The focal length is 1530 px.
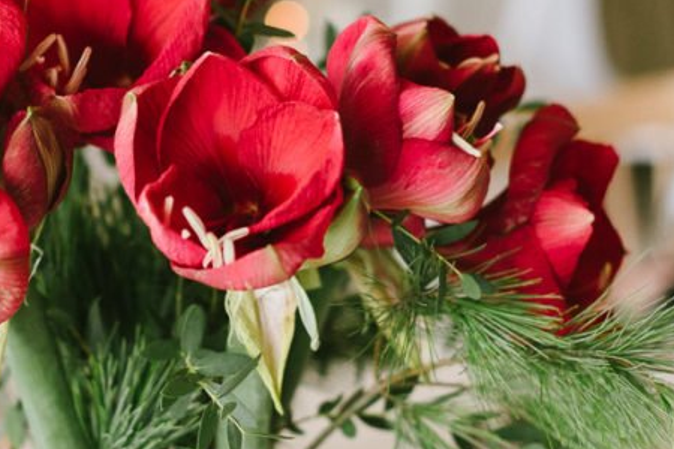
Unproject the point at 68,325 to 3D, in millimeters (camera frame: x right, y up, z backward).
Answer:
(-124, -47, -701)

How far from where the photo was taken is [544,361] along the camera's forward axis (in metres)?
0.65

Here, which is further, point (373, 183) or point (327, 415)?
point (327, 415)

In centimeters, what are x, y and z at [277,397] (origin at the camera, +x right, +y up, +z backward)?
(-2, -6, -54)

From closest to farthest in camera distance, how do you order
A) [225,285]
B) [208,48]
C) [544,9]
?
[225,285] → [208,48] → [544,9]

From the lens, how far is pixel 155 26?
0.64 metres

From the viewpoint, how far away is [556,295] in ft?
2.06

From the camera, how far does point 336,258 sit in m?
0.57

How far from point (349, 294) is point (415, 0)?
308 cm

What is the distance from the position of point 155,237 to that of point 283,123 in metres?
0.06

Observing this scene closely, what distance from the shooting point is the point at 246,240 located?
0.54 m

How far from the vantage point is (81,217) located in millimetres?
714

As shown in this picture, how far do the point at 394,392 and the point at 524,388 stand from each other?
0.07 meters

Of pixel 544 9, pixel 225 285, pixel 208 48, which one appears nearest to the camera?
pixel 225 285

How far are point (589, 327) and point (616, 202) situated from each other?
194 cm

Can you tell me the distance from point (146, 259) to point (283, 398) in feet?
0.32

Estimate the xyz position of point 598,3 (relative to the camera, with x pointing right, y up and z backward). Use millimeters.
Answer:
(572, 485, -3384)

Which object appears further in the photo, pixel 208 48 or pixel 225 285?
pixel 208 48

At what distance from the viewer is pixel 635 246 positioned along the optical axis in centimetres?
223

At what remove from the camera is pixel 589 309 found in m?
0.65

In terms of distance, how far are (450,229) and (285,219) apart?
12 cm

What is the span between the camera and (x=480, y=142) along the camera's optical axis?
59 cm

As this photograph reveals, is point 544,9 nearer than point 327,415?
No
